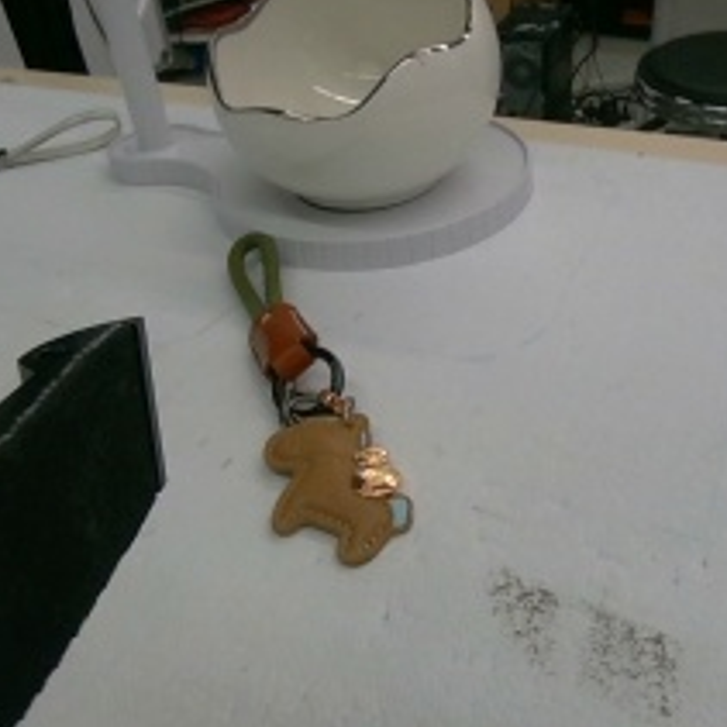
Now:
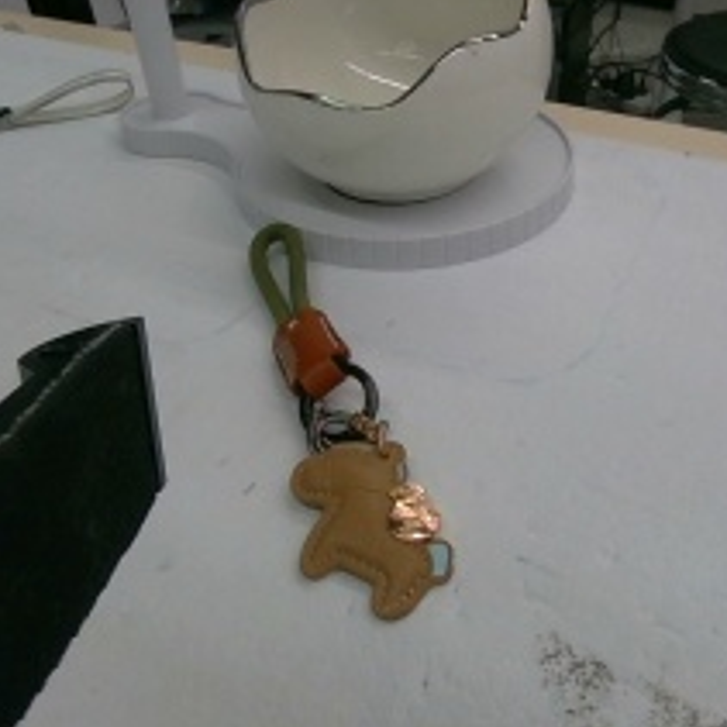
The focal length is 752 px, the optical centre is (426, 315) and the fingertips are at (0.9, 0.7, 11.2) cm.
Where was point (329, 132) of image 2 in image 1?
[294, 144]
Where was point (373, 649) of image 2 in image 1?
[338, 591]
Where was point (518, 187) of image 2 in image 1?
[477, 190]
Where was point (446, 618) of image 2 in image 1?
[405, 561]
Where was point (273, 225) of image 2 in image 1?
[249, 235]
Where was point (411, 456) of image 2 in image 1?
[375, 425]
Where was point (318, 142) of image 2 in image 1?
[286, 155]
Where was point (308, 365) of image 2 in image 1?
[279, 351]
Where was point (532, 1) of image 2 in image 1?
[476, 16]
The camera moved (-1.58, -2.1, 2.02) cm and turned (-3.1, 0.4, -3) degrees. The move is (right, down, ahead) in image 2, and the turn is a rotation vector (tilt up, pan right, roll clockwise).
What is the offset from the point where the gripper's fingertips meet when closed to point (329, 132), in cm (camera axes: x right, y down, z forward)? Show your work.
Same point in image 1: (294, 144)
Lens distortion: small
Without the rotation = (294, 144) rotated by (3.1, -0.4, 3) degrees = (297, 93)
Shift in y = 93 - 132 = -39 px
Pixels from centre = 93 - 315 = -222 px
Depth = (focal length * move down - pixels from centre * move ahead) / shift = (752 * (-2.1) - (-222) * 2.02) / (-39) = (-1579.2 - (-448.44)) / (-39) = -1130.76 / (-39) = 29.0 cm
Right of the camera = (x - centre x) * depth / focal length = (329 - 426) * 29.0 / 752 = -3.7 cm
Down from the camera = (y - centre y) * depth / focal length = (132 - 315) * 29.0 / 752 = -7.1 cm
From the fingertips = (right, down, depth) - fingertips = (-3.7, -7.1, 29.0) - (0.9, 0.7, 11.2) = (-4.6, -7.8, 17.8) cm
Between the fingers? no
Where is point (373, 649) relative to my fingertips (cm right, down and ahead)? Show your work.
Same point in image 1: (338, 591)
Lens distortion: small
Without the rotation = (338, 591) rotated by (3.1, -0.4, 3) degrees = (321, 541)
Shift in y = 541 - 649 = -108 px
Pixels from centre = 541 - 315 = 226 px
Depth = (focal length * move down - pixels from centre * move ahead) / shift = (752 * (-2.1) - 226 * 2.02) / (-108) = (-1579.2 - 456.52) / (-108) = -2035.72 / (-108) = 18.8 cm
Right of the camera = (x - centre x) * depth / focal length = (373 - 426) * 18.8 / 752 = -1.3 cm
Down from the camera = (y - centre y) * depth / focal length = (649 - 315) * 18.8 / 752 = 8.3 cm
From the fingertips = (right, down, depth) - fingertips = (-1.3, 8.3, 18.8) - (0.9, 0.7, 11.2) = (-2.2, 7.6, 7.6) cm
Between the fingers? no
